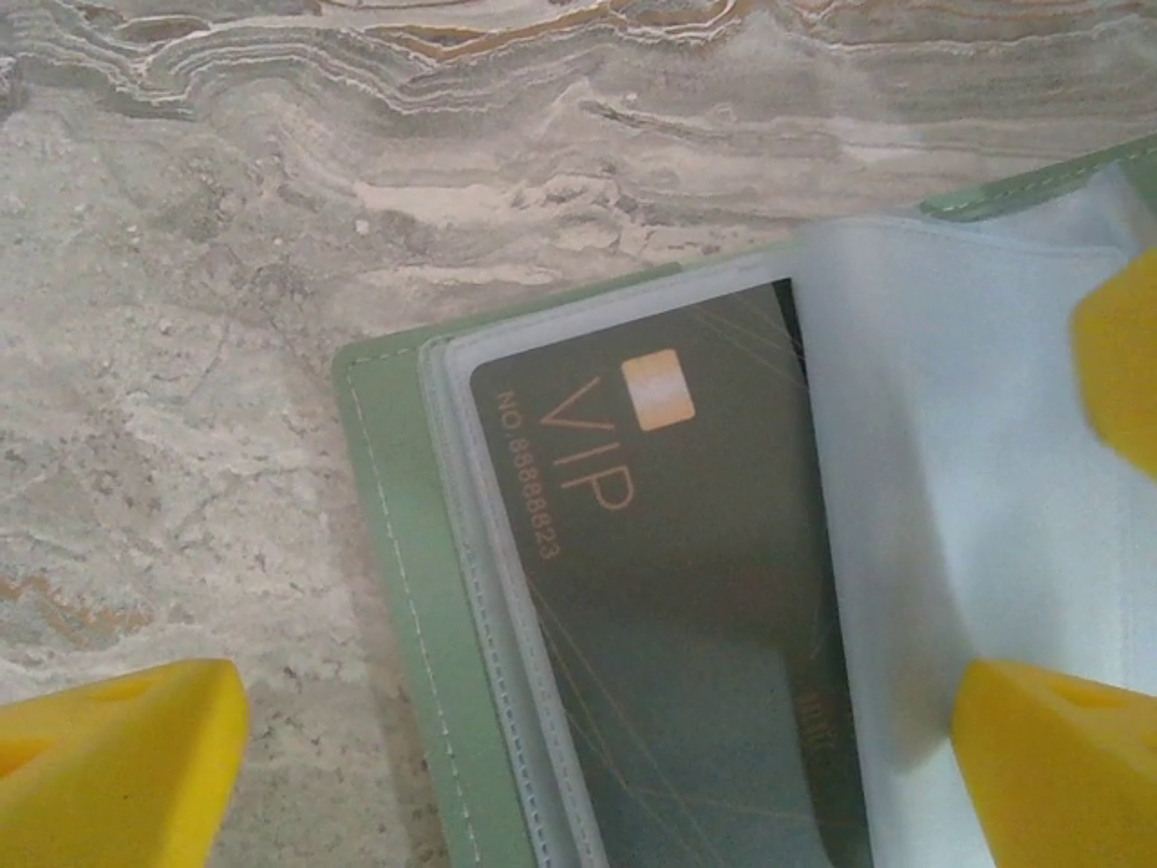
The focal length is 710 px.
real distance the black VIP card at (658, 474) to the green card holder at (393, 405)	0.04 m
